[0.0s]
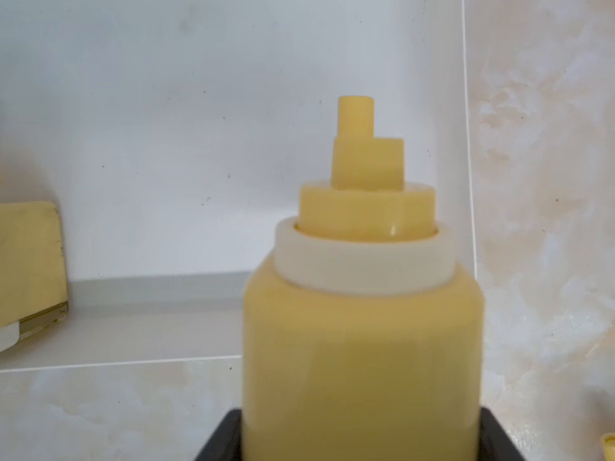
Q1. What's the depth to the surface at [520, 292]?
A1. Measured from the camera, the surface at [520, 292] is 22.2 centimetres away.

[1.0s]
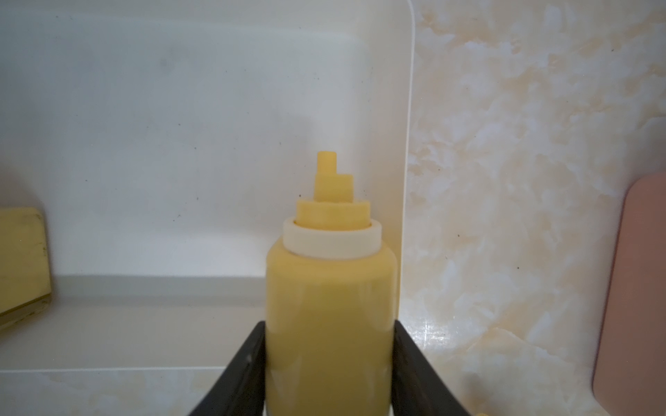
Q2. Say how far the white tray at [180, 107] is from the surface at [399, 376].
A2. A straight line from the white tray at [180, 107] to the surface at [399, 376] would be 20.0 centimetres long.

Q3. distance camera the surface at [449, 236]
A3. The camera depth at the surface at [449, 236] is 18.8 centimetres.

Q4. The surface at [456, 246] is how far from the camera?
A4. The surface at [456, 246] sits 18.9 centimetres from the camera.

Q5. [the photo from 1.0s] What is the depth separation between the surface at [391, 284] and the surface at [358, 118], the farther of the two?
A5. Depth-wise, the surface at [358, 118] exceeds the surface at [391, 284] by 9.8 centimetres.

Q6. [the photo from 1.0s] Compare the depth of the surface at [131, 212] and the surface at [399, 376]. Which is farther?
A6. Comparing the surface at [399, 376] and the surface at [131, 212], the more distant object is the surface at [131, 212].

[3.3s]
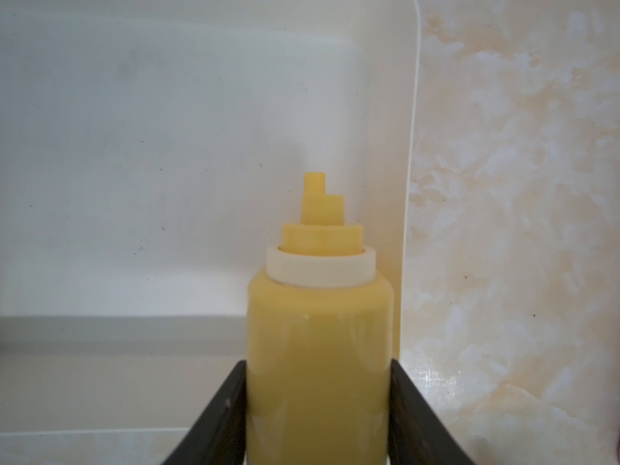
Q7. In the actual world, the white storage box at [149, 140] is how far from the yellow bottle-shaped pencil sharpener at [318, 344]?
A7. Going straight from the white storage box at [149, 140] to the yellow bottle-shaped pencil sharpener at [318, 344] covers 13.1 centimetres.

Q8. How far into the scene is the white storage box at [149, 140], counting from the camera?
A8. The white storage box at [149, 140] appears at a camera distance of 13.7 centimetres.

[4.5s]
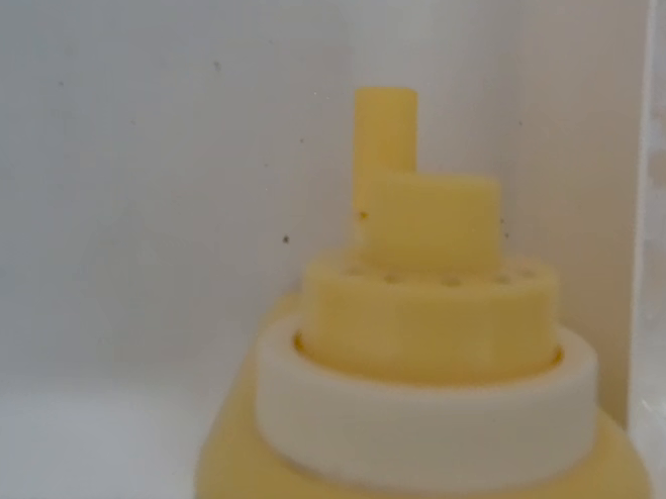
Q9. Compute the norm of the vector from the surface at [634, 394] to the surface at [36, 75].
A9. The surface at [634, 394] and the surface at [36, 75] sit about 13.0 centimetres from each other.

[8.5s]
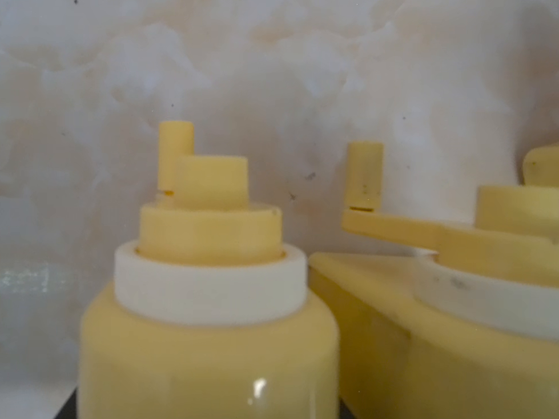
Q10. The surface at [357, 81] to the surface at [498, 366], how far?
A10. Straight-line distance, the surface at [357, 81] to the surface at [498, 366]: 9.9 centimetres.

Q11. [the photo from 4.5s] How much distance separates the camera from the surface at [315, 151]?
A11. The estimated depth of the surface at [315, 151] from the camera is 13.0 centimetres.

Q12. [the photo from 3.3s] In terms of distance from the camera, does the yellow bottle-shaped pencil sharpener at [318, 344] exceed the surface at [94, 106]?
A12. No

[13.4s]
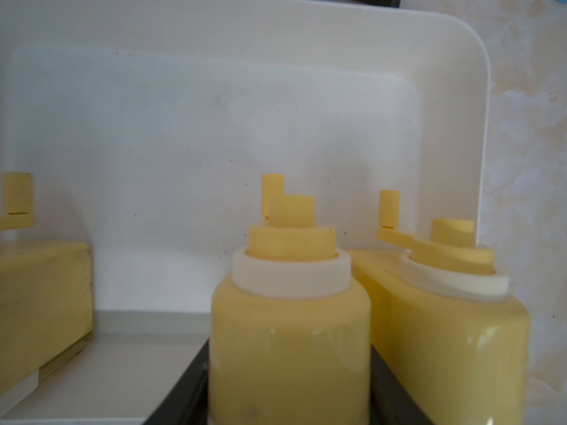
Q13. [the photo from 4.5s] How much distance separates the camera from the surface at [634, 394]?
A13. In camera coordinates, the surface at [634, 394] has a depth of 13.6 centimetres.

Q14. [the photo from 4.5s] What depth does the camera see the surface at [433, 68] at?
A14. The surface at [433, 68] sits 12.7 centimetres from the camera.

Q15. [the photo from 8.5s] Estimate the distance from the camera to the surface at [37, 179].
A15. The estimated depth of the surface at [37, 179] from the camera is 11.7 centimetres.

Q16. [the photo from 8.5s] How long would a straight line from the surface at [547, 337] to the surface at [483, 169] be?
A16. The vector from the surface at [547, 337] to the surface at [483, 169] has a length of 9.9 centimetres.

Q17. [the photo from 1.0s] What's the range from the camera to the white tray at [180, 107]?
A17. The distance between the lens and the white tray at [180, 107] is 16.9 centimetres.

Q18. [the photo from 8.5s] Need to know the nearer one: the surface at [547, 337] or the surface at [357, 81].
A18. Checking the surface at [547, 337] against the surface at [357, 81], the one with less depth is the surface at [547, 337].

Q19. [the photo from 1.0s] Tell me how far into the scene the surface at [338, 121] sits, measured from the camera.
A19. Along the camera's viewing axis, the surface at [338, 121] is 17.7 centimetres out.

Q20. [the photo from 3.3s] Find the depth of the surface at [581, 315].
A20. The camera sees the surface at [581, 315] at a depth of 15.9 centimetres.

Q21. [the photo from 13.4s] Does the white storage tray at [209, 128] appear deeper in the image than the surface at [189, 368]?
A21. Yes

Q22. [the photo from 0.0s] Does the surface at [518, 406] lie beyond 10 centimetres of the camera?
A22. Yes

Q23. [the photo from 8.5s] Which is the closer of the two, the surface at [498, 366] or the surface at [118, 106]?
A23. Weighing the surface at [498, 366] against the surface at [118, 106] for camera distance, the nearer is the surface at [498, 366].

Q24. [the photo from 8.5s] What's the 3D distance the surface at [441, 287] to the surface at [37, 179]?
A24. The distance from the surface at [441, 287] to the surface at [37, 179] is 11.9 centimetres.

